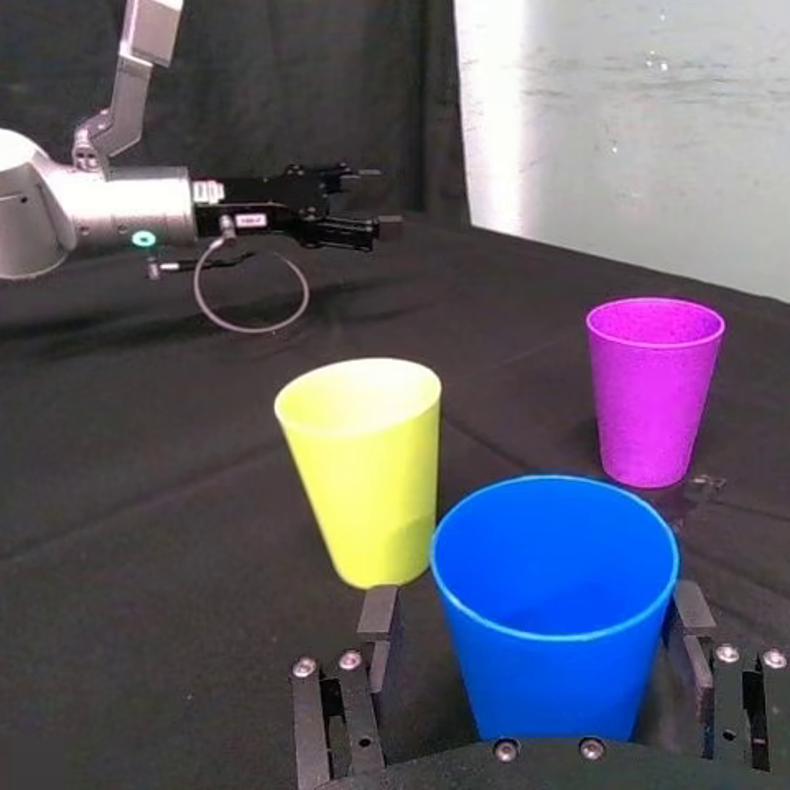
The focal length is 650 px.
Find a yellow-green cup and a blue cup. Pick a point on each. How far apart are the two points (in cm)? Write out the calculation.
Yellow-green cup: pixel (366, 466), depth ≈ 22.8 cm
Blue cup: pixel (555, 601), depth ≈ 21.5 cm
Difference across the image ≈ 7.9 cm
Depth difference = 22.8 - 21.5 = 1.3 cm
Total distance = √(difference across the image² + depth difference²) = √(7.9² + 1.3²) = 8.0 cm
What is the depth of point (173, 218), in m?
0.45
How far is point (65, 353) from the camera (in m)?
0.52
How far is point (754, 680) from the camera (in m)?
0.15
